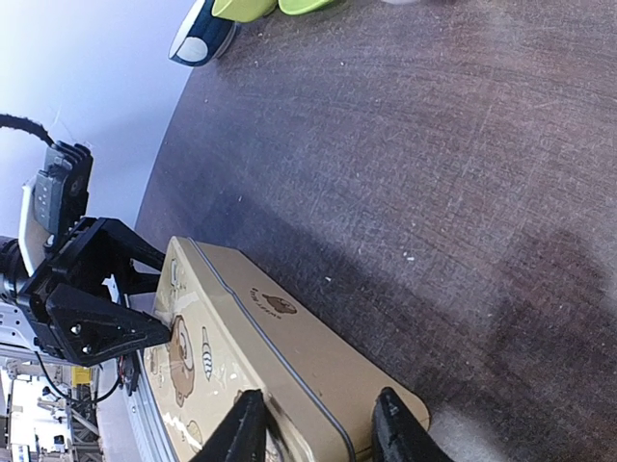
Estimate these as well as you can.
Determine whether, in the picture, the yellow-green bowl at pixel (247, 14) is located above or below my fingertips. Above
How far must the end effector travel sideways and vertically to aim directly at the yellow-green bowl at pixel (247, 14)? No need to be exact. Left: 0.07 m, then up: 0.18 m
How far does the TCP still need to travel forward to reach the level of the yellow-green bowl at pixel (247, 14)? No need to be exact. Approximately 0.30 m
